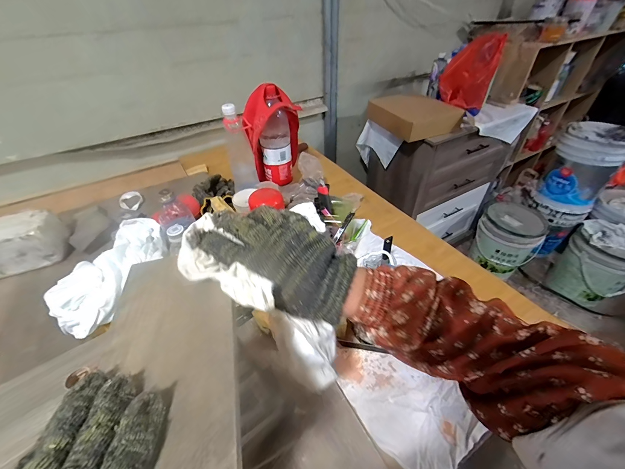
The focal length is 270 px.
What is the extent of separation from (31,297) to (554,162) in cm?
271.2

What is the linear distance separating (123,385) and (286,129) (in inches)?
27.54

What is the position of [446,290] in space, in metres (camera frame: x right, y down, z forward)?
(0.129, 0.054, 0.258)

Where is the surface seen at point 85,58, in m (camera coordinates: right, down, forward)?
(-0.697, -0.541, 0.824)

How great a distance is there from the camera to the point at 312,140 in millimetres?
1347

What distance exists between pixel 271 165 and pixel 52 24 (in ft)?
2.35

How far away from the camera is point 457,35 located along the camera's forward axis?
138.9 cm

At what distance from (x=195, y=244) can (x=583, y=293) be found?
1.89m

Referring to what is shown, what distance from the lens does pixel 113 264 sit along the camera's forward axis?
0.48 m

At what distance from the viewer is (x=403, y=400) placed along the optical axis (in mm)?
427

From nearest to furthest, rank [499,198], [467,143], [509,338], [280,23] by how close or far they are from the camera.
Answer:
1. [509,338]
2. [280,23]
3. [467,143]
4. [499,198]

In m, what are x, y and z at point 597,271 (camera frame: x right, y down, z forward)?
(1.374, 0.176, 1.293)

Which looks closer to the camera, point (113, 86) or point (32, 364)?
point (32, 364)

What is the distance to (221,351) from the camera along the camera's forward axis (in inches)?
7.60

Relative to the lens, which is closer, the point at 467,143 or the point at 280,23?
the point at 280,23

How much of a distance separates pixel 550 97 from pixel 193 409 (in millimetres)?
2397

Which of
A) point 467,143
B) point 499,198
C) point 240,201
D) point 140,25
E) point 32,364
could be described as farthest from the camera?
point 499,198

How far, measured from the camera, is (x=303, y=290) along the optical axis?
23.0cm

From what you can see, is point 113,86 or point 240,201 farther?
point 113,86

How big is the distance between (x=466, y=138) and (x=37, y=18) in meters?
1.49

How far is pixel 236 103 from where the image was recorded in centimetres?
106.1

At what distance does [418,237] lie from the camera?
0.68 m

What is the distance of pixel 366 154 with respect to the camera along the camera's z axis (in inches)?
55.54
